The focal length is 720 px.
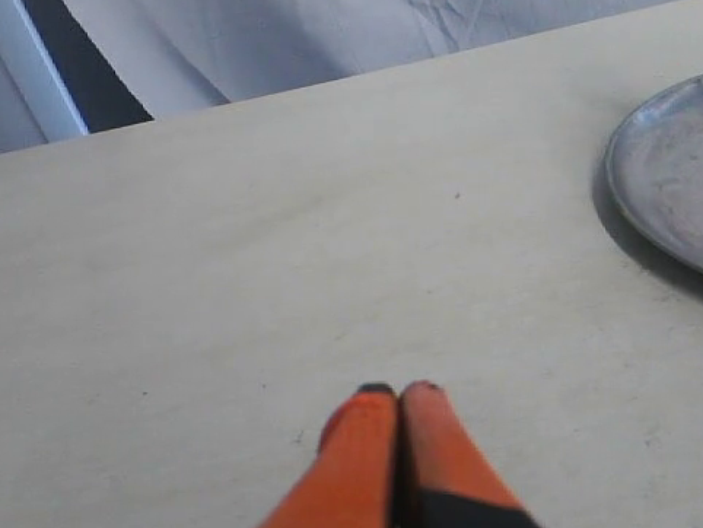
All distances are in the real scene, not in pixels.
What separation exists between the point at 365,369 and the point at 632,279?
0.148m

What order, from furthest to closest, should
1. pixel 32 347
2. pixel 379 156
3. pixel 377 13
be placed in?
pixel 377 13
pixel 379 156
pixel 32 347

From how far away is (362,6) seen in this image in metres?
0.759

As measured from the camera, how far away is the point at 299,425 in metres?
0.344

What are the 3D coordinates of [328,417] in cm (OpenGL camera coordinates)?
(-1.0, -7.3, -34.2)

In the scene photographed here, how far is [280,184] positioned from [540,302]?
22.9 centimetres

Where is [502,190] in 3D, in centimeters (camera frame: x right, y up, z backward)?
(9.8, 4.8, -45.8)

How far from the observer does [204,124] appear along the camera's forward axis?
2.087 ft

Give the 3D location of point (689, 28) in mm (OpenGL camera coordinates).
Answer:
(283, 197, -585)

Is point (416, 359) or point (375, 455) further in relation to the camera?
point (416, 359)

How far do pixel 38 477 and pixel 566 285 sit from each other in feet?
0.912

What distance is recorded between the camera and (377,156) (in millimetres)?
528

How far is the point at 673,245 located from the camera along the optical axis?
0.368 metres

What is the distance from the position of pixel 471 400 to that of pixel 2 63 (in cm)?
95.5

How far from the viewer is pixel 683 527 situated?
0.265m

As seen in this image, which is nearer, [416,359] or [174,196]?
[416,359]

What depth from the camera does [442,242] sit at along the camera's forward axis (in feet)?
1.409

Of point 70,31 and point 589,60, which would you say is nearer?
point 589,60

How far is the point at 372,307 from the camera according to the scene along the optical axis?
1.306ft

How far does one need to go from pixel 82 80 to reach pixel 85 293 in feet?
2.154

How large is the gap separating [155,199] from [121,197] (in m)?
0.031

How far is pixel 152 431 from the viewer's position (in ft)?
1.191

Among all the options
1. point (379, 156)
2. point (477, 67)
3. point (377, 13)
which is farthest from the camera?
point (377, 13)
